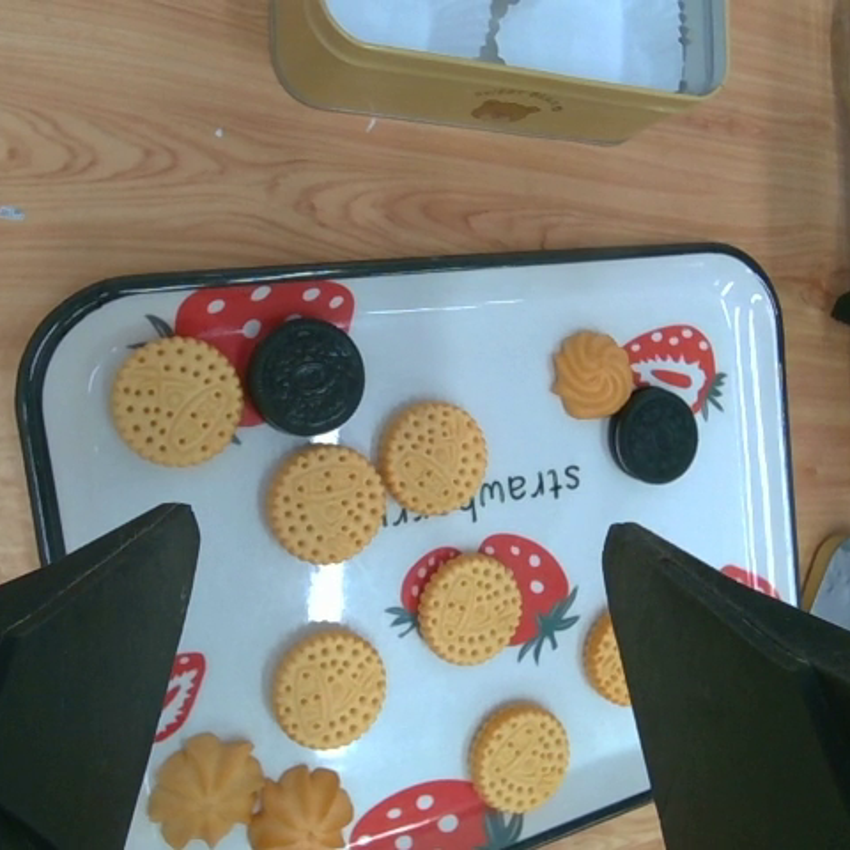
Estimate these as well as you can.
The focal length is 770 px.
### Does the claw lie to the left of the golden cookie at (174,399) here?
(1) Yes (2) No
(2)

### Tell me if the fingertips are on the left or right side of the tray at (461,323) as seen in the image.
(1) left (2) right
(1)

